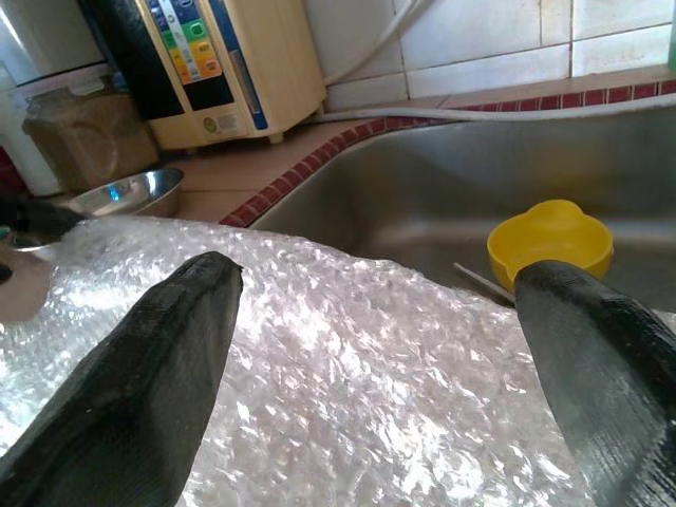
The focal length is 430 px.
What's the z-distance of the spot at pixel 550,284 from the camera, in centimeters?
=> 9 centimeters
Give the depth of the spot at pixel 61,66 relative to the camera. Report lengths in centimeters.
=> 51 centimeters
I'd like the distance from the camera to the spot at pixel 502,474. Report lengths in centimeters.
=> 10 centimeters
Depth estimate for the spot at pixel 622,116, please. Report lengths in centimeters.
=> 37 centimeters
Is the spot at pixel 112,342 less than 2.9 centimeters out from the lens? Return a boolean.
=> False
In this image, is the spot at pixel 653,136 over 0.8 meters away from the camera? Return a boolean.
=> False
